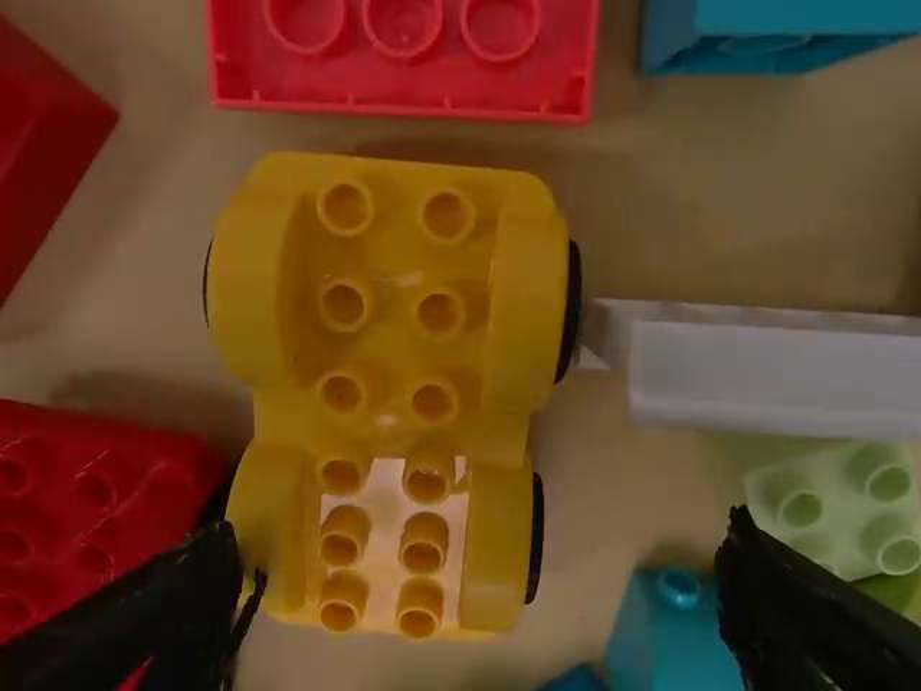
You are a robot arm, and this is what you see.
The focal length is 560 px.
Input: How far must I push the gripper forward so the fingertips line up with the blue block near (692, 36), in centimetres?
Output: 2.0 centimetres.
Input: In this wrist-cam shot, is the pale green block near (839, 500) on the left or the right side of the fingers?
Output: Right.
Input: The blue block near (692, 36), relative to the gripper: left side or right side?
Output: Right.
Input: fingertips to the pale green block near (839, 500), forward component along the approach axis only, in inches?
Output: 0.6 inches.
